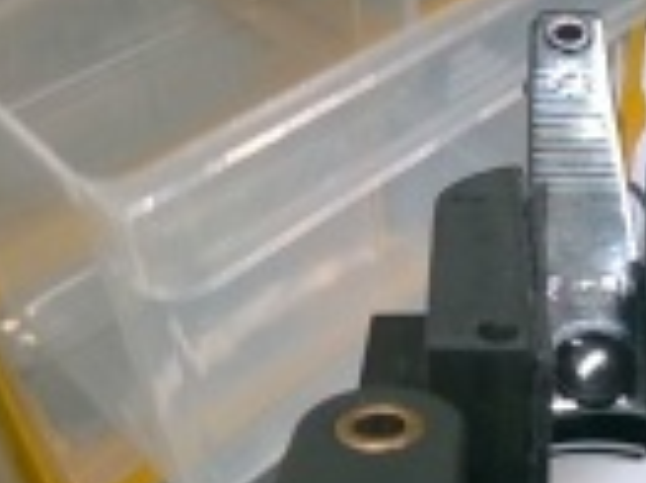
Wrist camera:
Depth of the point at (115, 22) from the viewer? Answer in centimeters. Return JSON.

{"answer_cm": 21.3}

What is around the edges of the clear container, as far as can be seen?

Parts of something yellow show near the container, but the wider setting isn't clear.

Depth order question: does the point at (106, 56) come after the point at (332, 86) going away from the camera? Return JSON.

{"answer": true}

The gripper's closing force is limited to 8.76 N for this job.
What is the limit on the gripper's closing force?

8.76 N

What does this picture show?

A blurry close-up of dark gripper parts and a shiny metal piece in front of a clear plastic container.

Need depth of the point at pixel (244, 71) from the camera. Answer in centimeters. Return JSON.

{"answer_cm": 23.8}

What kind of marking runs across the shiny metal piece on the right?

Horizontal ridges or lines

What distance separates the point at (41, 115) from the camera? Answer in centimeters. Return JSON.

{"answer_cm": 21.3}

